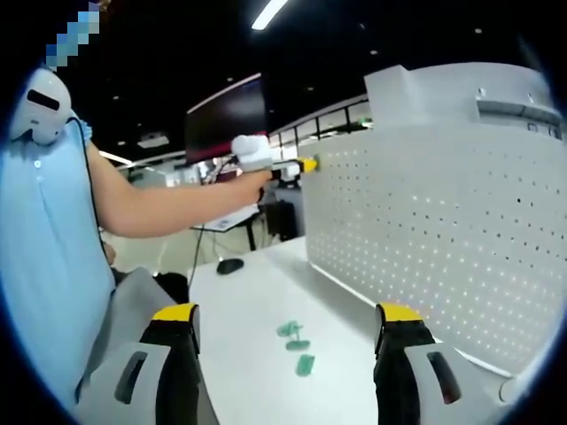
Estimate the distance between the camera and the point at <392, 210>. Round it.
29 centimetres

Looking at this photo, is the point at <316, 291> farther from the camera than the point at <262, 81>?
no

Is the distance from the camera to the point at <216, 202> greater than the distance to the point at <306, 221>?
no

